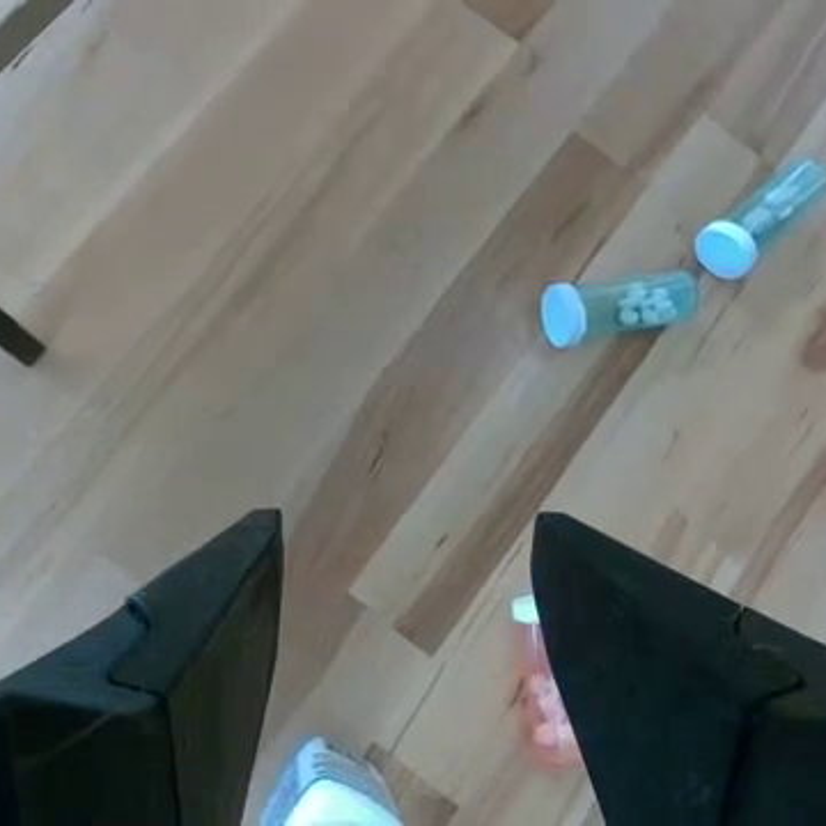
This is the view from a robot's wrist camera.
Relative to the gripper, where exactly is the orange bottle seen at (544, 719): left/right, above/below, ahead/behind? Roughly is fine. Right 3 in, down 6 in, forward 6 in
Tell me how to nudge the arm so it's aiming right at the white cap seen at (728, 251). Roughly is fine. Right 6 in, up 1 in
to get to the white bottle seen at (331, 790), which way does the gripper go and how far on each axis
Roughly is fine. Left 1 in, down 5 in, forward 3 in
